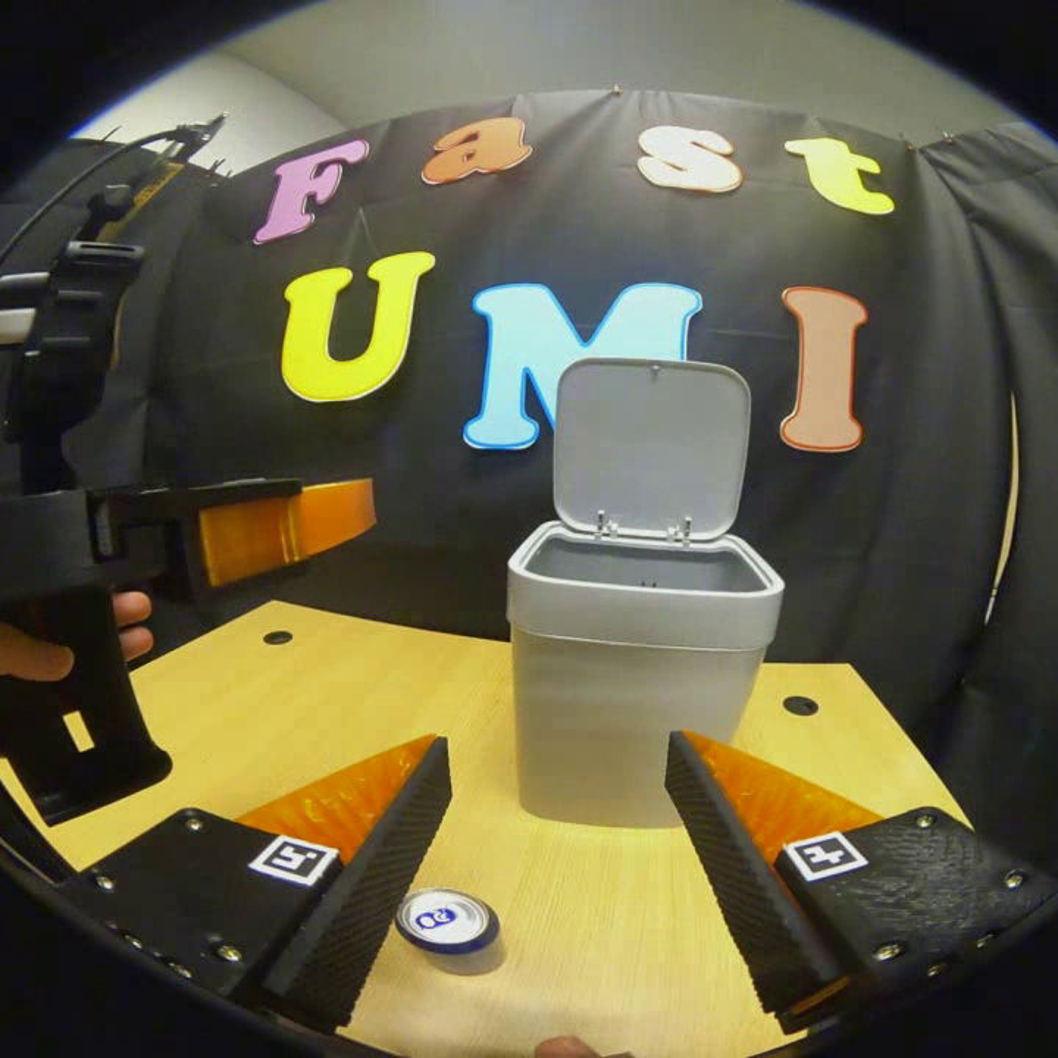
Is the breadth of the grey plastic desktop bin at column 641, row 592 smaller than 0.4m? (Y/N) Y
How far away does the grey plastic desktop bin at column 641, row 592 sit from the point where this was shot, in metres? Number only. 0.274
